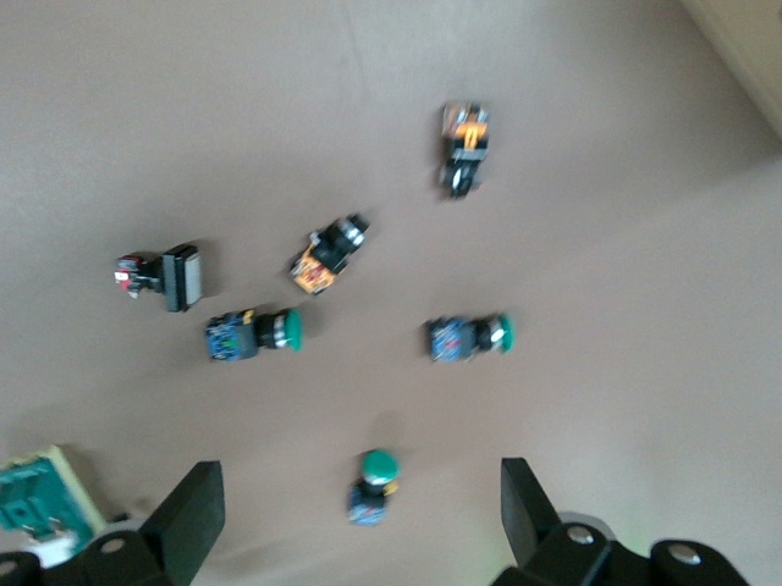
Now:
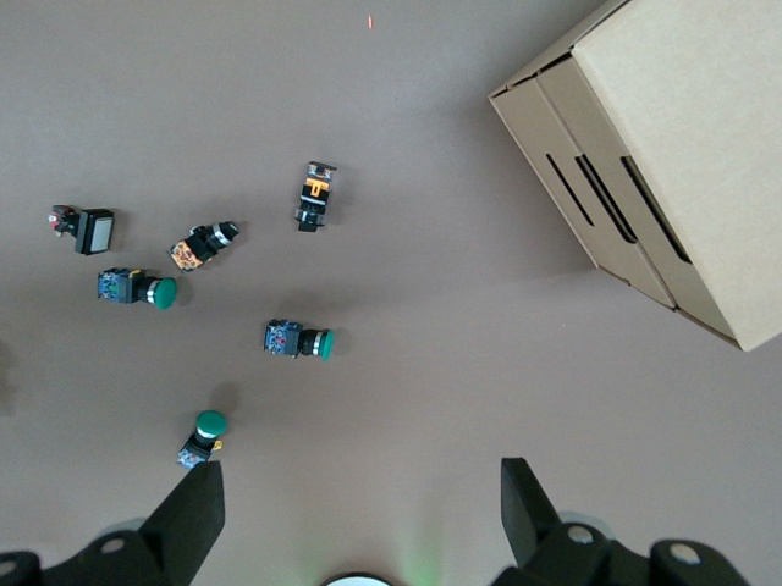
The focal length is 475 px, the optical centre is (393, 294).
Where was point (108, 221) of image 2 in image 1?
[196, 259]
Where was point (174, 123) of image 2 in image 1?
[250, 100]
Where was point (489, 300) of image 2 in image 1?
[679, 221]
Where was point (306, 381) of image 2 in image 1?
[480, 381]
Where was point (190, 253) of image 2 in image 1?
[320, 269]
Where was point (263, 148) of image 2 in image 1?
[377, 101]
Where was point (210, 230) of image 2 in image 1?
[337, 231]
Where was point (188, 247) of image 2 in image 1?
[317, 261]
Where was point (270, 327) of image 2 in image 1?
[435, 332]
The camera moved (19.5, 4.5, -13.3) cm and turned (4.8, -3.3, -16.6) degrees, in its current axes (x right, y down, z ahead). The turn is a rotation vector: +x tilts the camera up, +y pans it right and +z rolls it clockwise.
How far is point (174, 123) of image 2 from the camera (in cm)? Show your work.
In image 1: (250, 100)
Lens distortion: small
Corrected for the turn = (250, 100) rotated by (-4.8, 3.3, 16.6) degrees = (336, 119)
Parallax in x = 336 - 174 = 162 px
Pixels from centre = 336 - 393 = -57 px
Depth = (focal length · move right - pixels from centre · move ahead) / parallax = (475 · 19.5 - (-57) · (-13.3)) / 162 = (9262.5 - 758.1) / 162 = 8504.4 / 162 = 52.5 cm
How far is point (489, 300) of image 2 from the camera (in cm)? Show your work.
In image 1: (679, 221)
Lens distortion: small
Corrected for the turn = (679, 221) rotated by (-4.8, 3.3, 16.6) degrees = (720, 350)
Parallax in x = 720 - 489 = 231 px
Pixels from centre = 720 - 393 = 327 px
Depth = (focal length · move right - pixels from centre · move ahead) / parallax = (475 · 19.5 - 327 · (-13.3)) / 231 = (9262.5 - (-4349.1)) / 231 = 13611.6 / 231 = 58.9 cm
